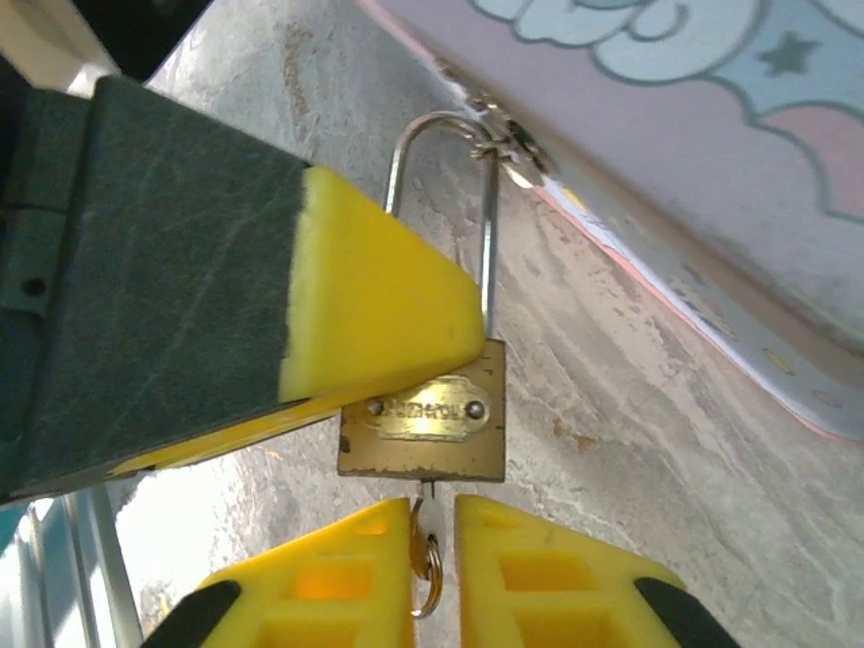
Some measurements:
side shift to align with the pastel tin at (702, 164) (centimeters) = 3.0 to the right
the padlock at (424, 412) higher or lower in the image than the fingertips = higher
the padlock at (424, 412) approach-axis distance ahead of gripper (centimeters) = 0.7
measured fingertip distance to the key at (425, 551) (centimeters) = 0.6
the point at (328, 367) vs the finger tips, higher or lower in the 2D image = higher
